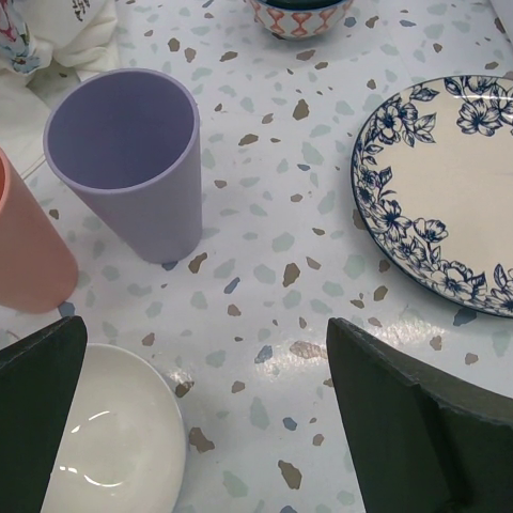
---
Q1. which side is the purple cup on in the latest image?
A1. left

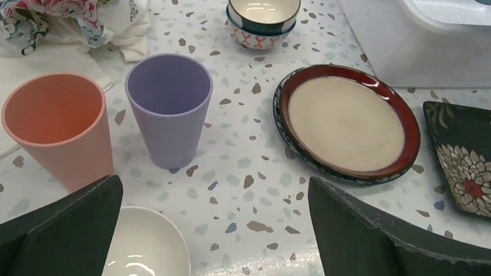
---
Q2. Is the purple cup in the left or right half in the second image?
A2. left

